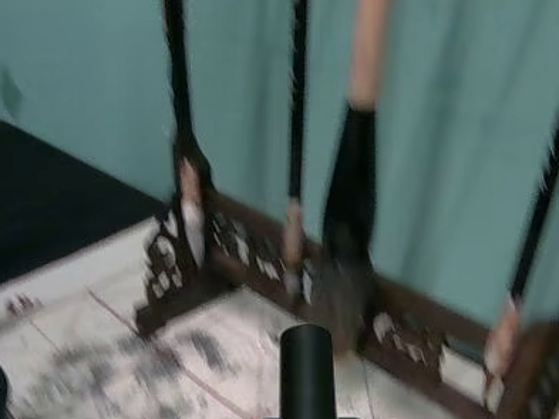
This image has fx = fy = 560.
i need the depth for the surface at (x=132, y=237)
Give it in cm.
43.4

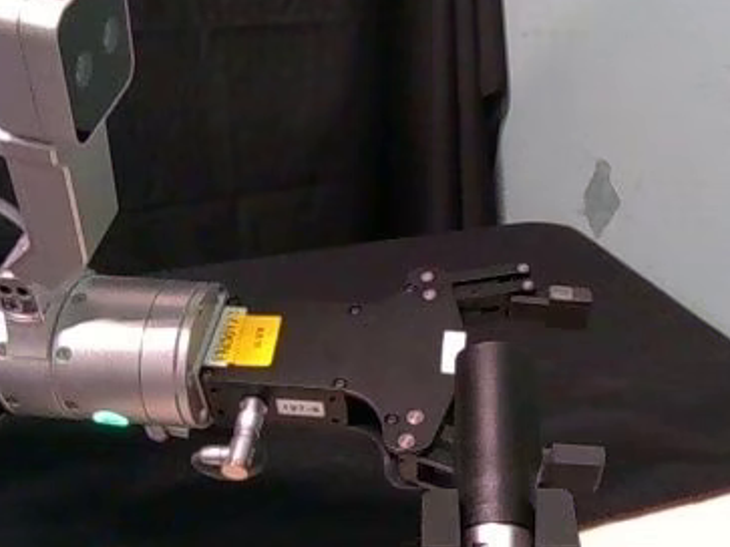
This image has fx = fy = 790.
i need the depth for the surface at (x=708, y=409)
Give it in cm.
46.8

